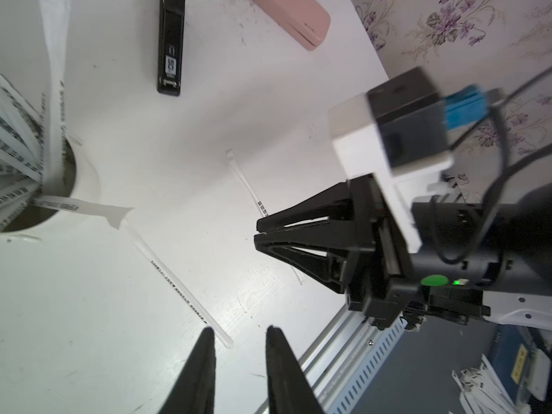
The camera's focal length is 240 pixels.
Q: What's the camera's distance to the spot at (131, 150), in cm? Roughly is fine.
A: 30
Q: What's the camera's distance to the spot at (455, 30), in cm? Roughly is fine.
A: 53
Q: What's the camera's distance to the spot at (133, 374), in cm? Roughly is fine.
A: 29
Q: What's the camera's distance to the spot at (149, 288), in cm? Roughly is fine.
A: 30
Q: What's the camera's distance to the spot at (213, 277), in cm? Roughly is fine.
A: 35
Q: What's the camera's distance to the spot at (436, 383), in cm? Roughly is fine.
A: 56
